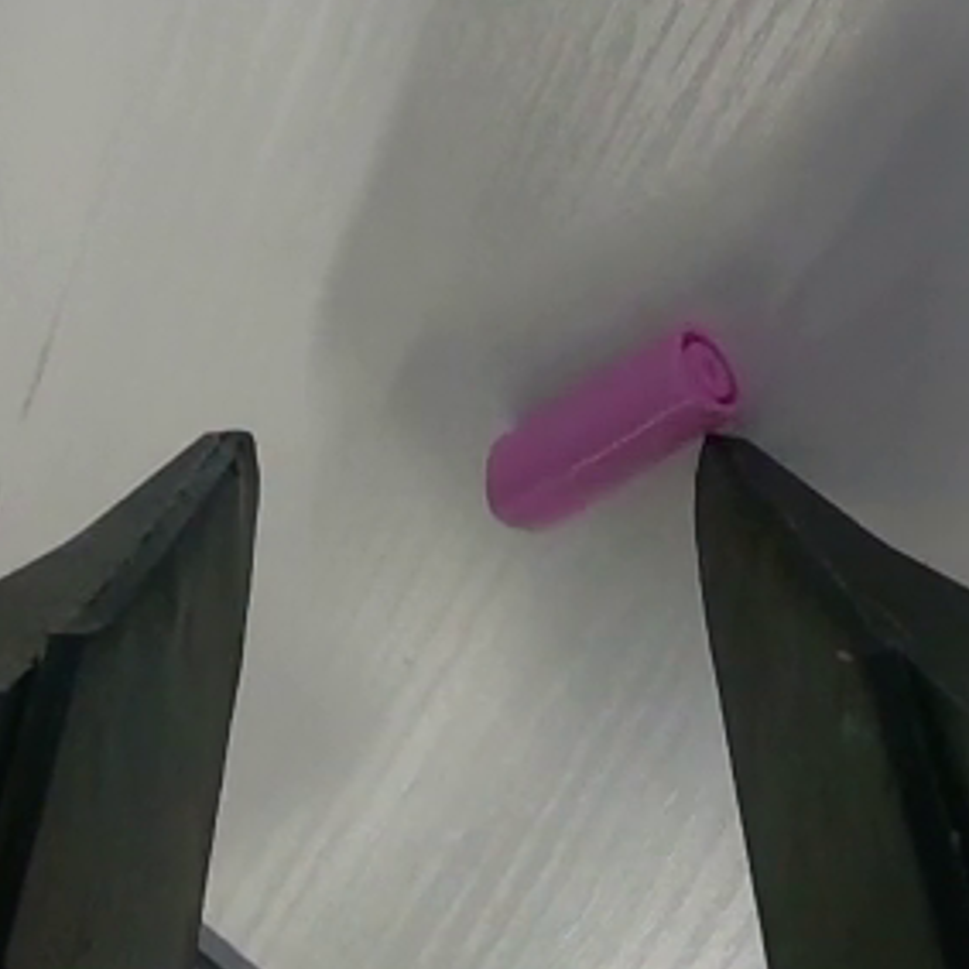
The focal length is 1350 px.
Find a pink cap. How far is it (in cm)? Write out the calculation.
Position in the image: (662, 398)
Opposite edges: (488, 497), (729, 359)
Apparent span = √((729 − 488)² + (497 − 359)²) = 278 px
True span ≈ 3.3 cm
Distance from the camera = focal length × true span / apparent span = 1350 × 3.3 / 278 = 16.0 cm
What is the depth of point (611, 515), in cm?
16.1
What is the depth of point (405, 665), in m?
0.183
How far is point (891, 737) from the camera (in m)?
0.079
